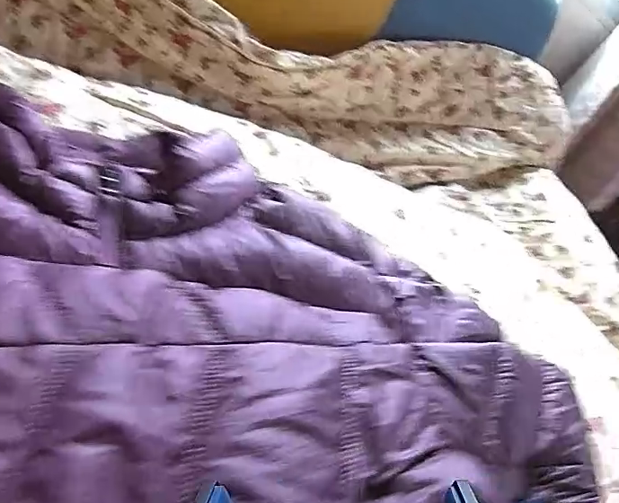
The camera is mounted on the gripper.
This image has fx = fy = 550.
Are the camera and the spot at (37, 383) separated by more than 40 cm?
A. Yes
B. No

B. No

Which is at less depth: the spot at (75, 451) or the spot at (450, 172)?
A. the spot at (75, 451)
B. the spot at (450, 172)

A. the spot at (75, 451)

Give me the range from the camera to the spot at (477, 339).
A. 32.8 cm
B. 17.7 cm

A. 32.8 cm

